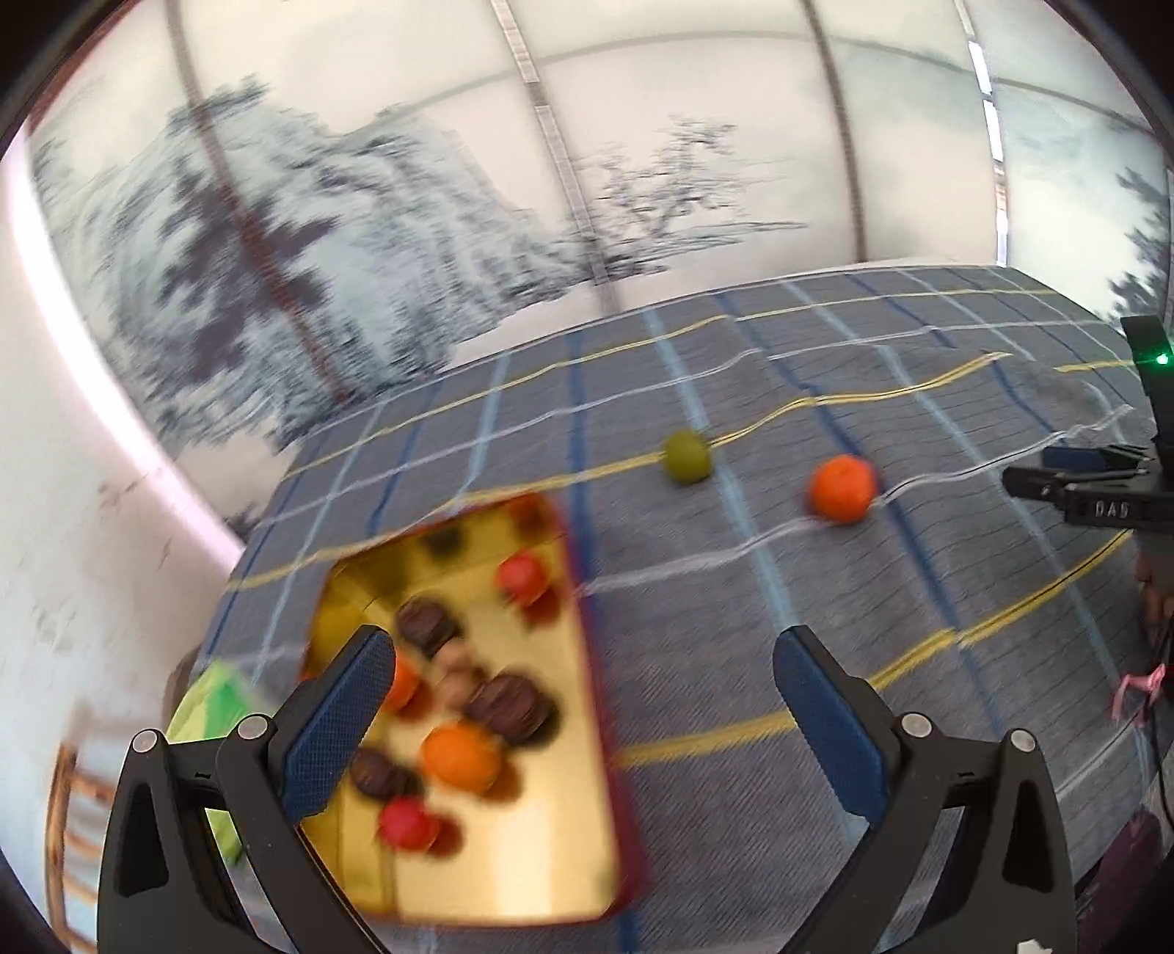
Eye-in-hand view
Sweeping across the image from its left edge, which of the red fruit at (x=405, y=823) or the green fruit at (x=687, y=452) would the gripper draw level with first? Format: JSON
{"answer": "the red fruit"}
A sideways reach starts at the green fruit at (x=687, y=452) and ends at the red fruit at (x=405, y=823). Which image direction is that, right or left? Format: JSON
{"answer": "left"}
